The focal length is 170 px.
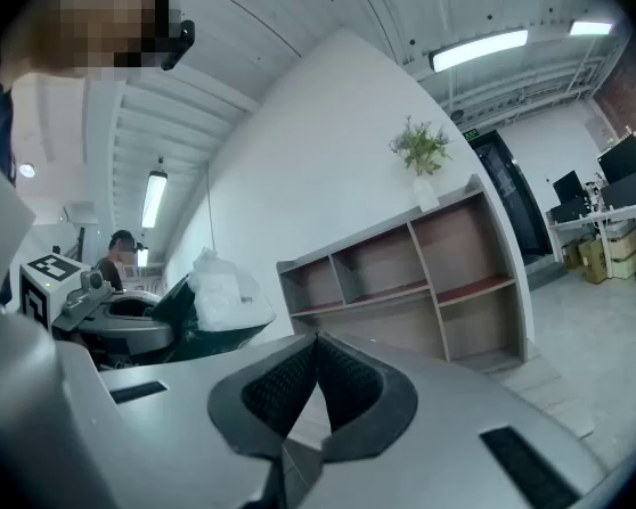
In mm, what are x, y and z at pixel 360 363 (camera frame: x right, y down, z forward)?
(18, 47, 66)

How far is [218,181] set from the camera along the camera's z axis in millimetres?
1556

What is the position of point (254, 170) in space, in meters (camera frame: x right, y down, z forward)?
(-0.478, -0.633, 1.178)

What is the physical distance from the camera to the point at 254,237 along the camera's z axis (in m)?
1.164

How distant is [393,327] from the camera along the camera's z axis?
64.8cm

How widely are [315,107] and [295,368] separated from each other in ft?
4.003

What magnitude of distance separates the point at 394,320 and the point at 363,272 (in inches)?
9.50

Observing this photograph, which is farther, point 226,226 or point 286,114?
point 226,226

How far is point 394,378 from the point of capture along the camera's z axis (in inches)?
2.05

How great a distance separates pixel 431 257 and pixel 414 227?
133 mm

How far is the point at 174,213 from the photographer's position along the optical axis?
2.420m

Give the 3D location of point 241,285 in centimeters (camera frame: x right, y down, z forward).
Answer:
(-7.6, 3.1, 16.2)

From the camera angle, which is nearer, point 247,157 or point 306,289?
point 306,289

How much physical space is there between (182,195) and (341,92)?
2.568 meters

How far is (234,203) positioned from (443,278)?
59.37 inches

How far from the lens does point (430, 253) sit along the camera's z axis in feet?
1.875

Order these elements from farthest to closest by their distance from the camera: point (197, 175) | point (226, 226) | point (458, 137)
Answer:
point (197, 175), point (226, 226), point (458, 137)

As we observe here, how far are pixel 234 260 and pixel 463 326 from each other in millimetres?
1508

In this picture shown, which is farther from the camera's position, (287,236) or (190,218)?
(190,218)

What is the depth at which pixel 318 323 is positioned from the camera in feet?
2.826

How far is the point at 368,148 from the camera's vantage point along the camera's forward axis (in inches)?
27.05

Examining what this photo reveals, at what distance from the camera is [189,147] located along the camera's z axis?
1492 mm

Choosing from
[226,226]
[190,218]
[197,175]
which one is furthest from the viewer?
[190,218]
